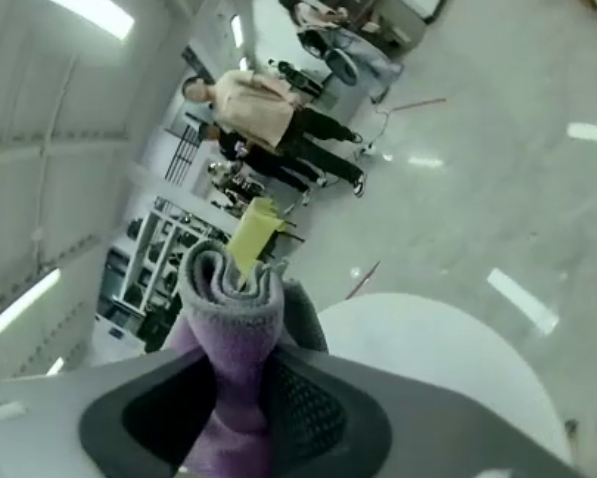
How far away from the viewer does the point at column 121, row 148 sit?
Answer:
about 254.8 cm
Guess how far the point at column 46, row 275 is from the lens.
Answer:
about 155.8 cm
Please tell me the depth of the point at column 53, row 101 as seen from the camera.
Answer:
about 104.8 cm
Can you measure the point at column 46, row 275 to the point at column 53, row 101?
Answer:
about 201.6 cm
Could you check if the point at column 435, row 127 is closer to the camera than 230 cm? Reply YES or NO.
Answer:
YES
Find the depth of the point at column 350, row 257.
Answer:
about 161.9 cm
